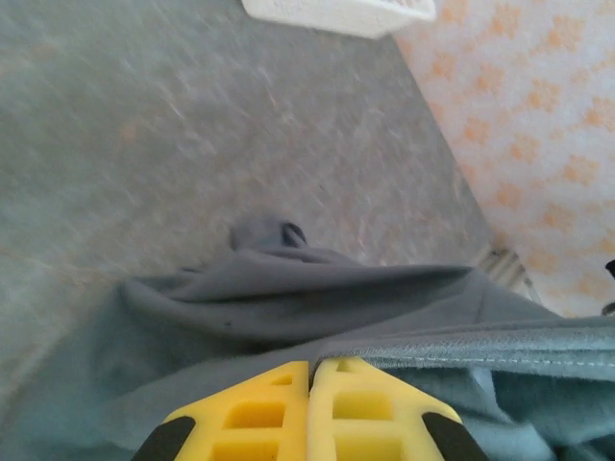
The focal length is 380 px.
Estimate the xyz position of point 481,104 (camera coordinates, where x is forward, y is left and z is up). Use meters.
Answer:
(0.707, -0.337, 0.240)

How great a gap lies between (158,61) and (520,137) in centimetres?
61.6

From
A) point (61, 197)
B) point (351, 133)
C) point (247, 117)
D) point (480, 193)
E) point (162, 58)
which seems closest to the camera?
point (61, 197)

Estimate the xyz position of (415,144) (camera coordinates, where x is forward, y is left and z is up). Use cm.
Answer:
(65.9, -19.7, 15.2)

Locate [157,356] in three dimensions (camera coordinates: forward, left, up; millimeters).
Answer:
(306, 119, -102)

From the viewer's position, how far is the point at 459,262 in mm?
639

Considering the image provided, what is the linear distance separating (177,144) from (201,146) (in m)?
0.03

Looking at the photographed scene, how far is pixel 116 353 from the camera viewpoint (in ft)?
0.98

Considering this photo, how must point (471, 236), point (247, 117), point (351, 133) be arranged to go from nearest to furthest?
point (247, 117)
point (351, 133)
point (471, 236)

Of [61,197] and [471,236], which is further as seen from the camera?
[471,236]

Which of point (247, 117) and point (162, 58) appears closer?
point (162, 58)

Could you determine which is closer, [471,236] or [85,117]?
[85,117]

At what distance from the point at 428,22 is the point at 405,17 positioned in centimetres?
17.5

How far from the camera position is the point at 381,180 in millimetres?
577

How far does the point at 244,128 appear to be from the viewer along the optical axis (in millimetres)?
456

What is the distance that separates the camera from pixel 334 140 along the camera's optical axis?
54.2 centimetres

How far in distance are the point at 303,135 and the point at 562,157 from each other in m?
0.47

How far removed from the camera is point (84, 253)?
321mm

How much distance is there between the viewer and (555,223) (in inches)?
27.18

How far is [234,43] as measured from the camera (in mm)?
484

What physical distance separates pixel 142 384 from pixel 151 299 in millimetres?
67

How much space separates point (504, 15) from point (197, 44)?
0.52 m

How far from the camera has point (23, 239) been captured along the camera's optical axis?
29.9 cm
